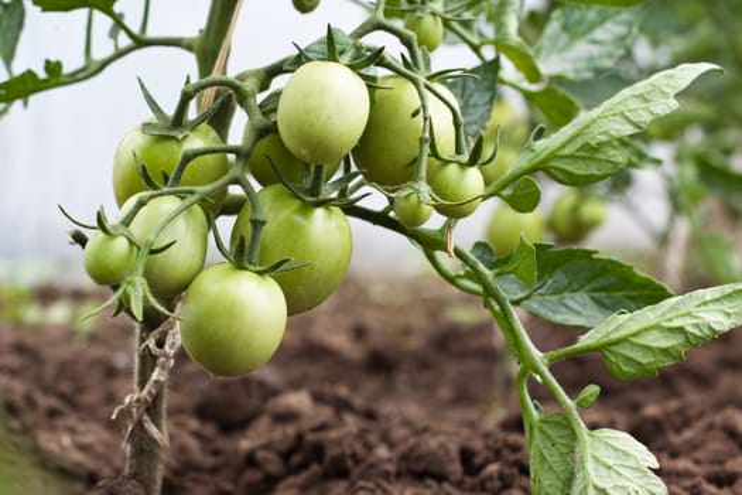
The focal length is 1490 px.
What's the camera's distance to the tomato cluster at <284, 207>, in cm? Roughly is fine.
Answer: 65 cm
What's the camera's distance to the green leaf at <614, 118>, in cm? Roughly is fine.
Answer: 67 cm
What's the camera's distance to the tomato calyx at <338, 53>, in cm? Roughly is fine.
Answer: 64 cm
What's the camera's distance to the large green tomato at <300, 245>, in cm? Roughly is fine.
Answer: 65 cm
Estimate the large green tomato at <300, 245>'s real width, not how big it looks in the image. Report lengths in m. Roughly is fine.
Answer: 0.05 m
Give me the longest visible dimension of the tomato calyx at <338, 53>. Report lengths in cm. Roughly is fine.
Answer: 4 cm
